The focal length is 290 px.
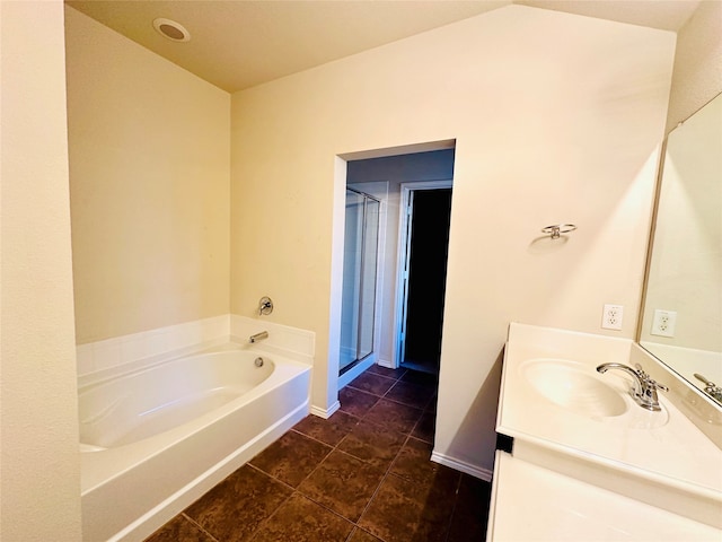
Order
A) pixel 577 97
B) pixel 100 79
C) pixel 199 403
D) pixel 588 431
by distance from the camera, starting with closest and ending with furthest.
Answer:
pixel 588 431
pixel 577 97
pixel 100 79
pixel 199 403

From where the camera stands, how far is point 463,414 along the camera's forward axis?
1.75 meters

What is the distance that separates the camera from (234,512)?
1.42 metres

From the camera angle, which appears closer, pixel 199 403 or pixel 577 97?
pixel 577 97

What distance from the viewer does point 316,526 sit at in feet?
4.48

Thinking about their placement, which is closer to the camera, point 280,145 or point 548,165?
point 548,165

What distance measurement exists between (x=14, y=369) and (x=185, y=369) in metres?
1.74

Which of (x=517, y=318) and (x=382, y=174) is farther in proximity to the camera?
(x=382, y=174)

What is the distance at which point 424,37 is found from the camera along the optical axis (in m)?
1.69

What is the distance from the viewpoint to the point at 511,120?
1.51m

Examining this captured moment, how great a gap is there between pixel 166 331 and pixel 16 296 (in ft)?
5.86

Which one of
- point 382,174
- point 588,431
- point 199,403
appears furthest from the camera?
point 382,174

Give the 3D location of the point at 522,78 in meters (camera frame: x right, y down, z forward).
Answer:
(0.84, -0.99, 1.48)

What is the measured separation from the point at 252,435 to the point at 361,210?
7.10 feet

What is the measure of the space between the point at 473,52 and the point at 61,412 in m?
2.24

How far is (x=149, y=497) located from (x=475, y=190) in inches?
86.4

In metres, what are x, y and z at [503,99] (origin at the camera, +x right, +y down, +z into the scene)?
(0.76, -0.91, 1.53)

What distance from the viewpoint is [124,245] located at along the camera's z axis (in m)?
1.92

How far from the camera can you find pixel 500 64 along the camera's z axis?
1.53 metres

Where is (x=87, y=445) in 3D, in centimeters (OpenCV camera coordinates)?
(-152, 97, 159)

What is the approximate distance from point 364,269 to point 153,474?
228 centimetres

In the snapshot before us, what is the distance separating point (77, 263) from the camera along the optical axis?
1707 millimetres

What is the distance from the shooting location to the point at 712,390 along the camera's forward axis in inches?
35.3
